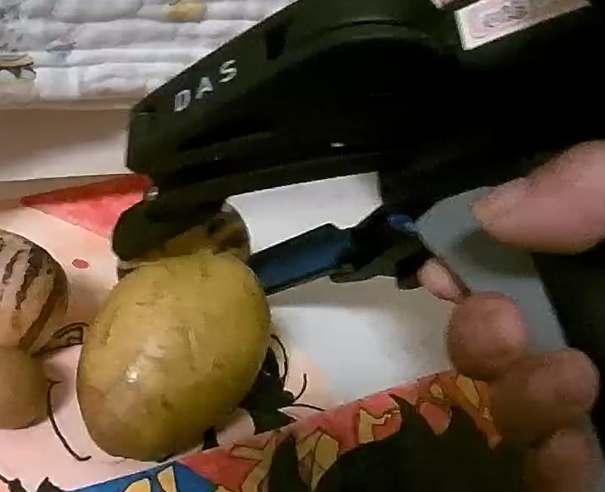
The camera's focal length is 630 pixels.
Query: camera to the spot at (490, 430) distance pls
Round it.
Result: 0.23 meters
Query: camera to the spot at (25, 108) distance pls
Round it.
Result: 0.23 meters
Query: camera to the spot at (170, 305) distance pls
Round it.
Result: 0.18 meters
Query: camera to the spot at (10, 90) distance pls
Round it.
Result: 0.21 meters
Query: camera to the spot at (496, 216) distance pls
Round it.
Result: 0.13 meters
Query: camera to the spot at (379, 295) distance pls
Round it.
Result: 0.31 meters
